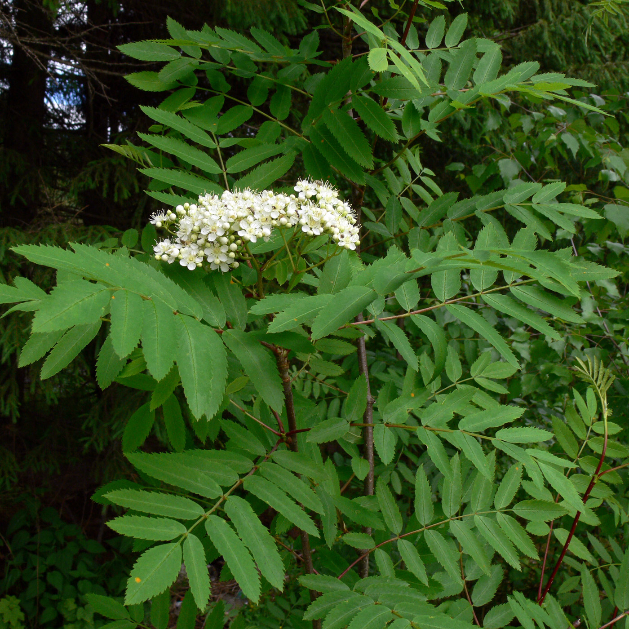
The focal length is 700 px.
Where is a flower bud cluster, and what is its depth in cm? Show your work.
Position in the image: (250, 223)
Opposite edges: (154, 247), (350, 207)
Apparent size = √((350 - 154)² + (247 - 207)²) = 200 px
True size ≈ 11.0 cm
Depth = focal length · true size / apparent size = 700 · 11.0 / 200 = 38.5 cm
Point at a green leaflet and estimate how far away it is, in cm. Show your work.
Position in the image: (200, 365)
Opposite edges: (190, 317), (210, 416)
Apparent size = √((210 - 190)² + (416 - 317)²) = 101 px
True size ≈ 4.5 cm
Depth = focal length · true size / apparent size = 700 · 4.5 / 101 = 31.2 cm
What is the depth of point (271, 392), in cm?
34.1
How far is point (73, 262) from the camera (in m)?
0.306
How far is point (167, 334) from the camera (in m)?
0.307
